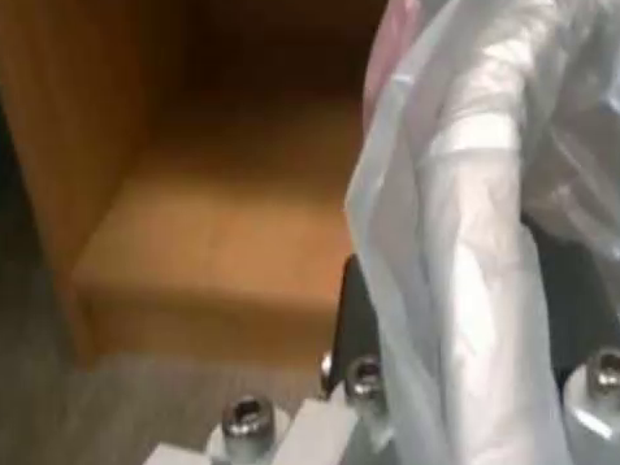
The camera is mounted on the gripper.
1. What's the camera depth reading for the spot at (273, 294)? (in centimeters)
43.9
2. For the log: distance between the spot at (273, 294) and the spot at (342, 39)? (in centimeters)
27.3
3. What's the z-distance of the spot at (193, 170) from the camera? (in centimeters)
52.0
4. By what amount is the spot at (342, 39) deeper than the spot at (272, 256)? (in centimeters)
17.8
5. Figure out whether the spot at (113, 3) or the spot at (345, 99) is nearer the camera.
spot at (113, 3)
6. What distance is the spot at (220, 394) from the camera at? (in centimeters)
46.8
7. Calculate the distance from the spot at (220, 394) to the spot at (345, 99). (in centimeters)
22.6
